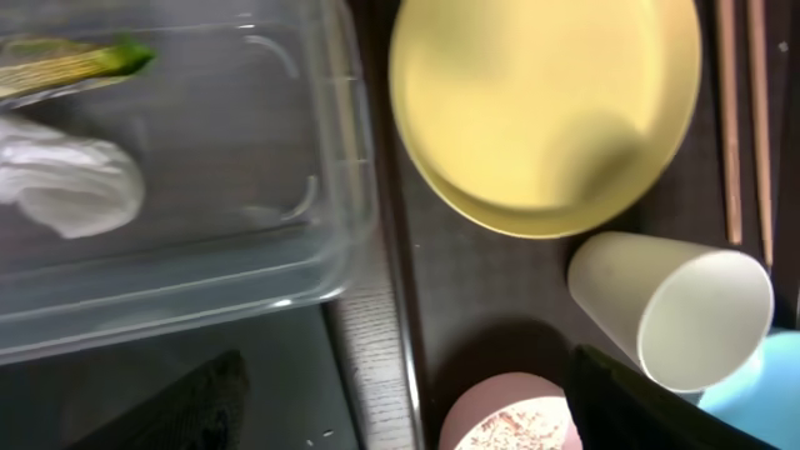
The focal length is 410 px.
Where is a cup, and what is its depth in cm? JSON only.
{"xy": [654, 293], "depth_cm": 19.1}
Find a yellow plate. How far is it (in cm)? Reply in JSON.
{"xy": [545, 85], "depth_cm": 24.4}
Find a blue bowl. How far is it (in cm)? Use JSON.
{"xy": [754, 400], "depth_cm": 31.9}
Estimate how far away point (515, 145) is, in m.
0.25
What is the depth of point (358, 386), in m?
0.27
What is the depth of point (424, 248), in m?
0.26
